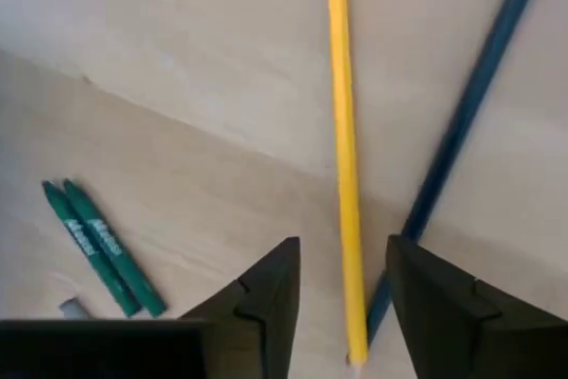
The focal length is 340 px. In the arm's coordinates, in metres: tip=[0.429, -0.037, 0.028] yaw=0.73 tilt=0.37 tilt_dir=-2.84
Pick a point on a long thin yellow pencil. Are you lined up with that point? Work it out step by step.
Long thin yellow pencil: pixel (347, 180)
Going straight down, the gripper lands at: (357, 227)
Gap right in the picture ≈ -0.005 m
Gap up in the picture ≈ 0.017 m
Picture right, in the arm's axes = (cos(yaw), sin(yaw)) = (cos(0.73), sin(0.73)) = (0.745, 0.667)
Picture up, in the arm's axes = (-sin(yaw), cos(yaw)) = (-0.667, 0.745)
Move = gap right * picture right + gap up * picture up = -0.005 * (0.745, 0.667) + 0.017 * (-0.667, 0.745) = (-0.015, 0.009) m
Goal = tip + move = (0.429, -0.037) + (-0.015, 0.009) = (0.414, -0.028) m
Distance to move = sqrt((-0.015)^2 + 0.009^2) = 0.017 m
Lined up (within 0.02 m)? 0.017 < 0.02, so yes
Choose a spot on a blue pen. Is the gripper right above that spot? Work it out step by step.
Blue pen: pixel (450, 147)
Going straight down, the gripper lands at: (357, 227)
Gap right in the picture ≈ 0.031 m
Gap up in the picture ≈ 0.030 m
Picture right, in the arm's axes = (cos(yaw), sin(yaw)) = (cos(0.73), sin(0.73)) = (0.745, 0.667)
Picture up, in the arm's axes = (-sin(yaw), cos(yaw)) = (-0.667, 0.745)
Move = gap right * picture right + gap up * picture up = 0.031 * (0.745, 0.667) + 0.030 * (-0.667, 0.745) = (0.003, 0.043) m
Goal = tip + move = (0.429, -0.037) + (0.003, 0.043) = (0.432, 0.006) m
Distance to move = sqrt(0.003^2 + 0.043^2) = 0.043 m
Lined up (within 0.02 m)? 0.043 >= 0.02, so no
